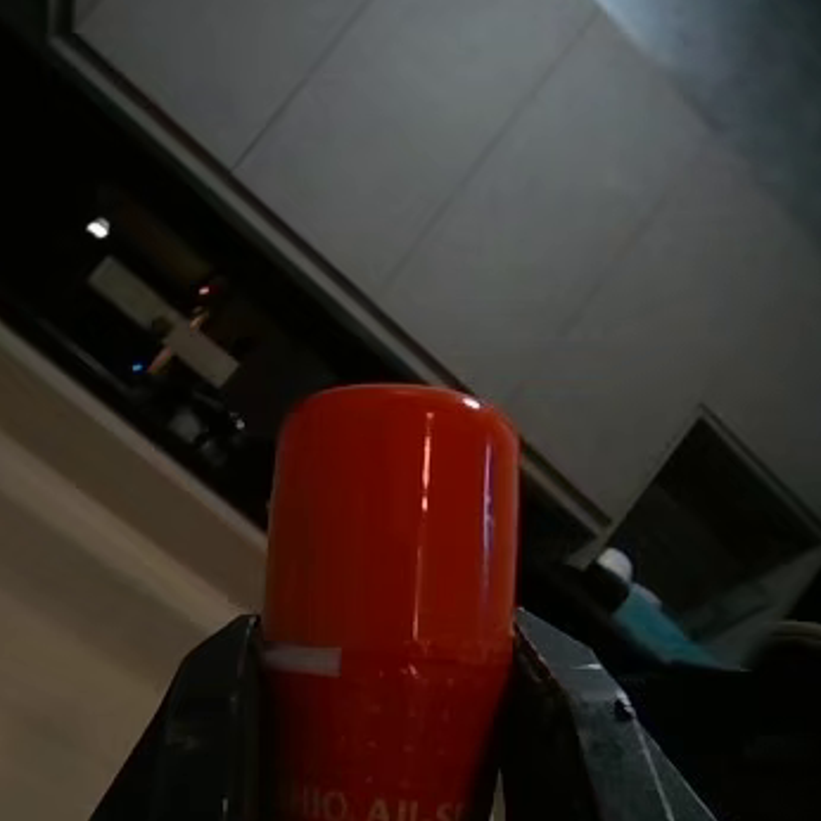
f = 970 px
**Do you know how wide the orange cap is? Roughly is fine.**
~25 mm

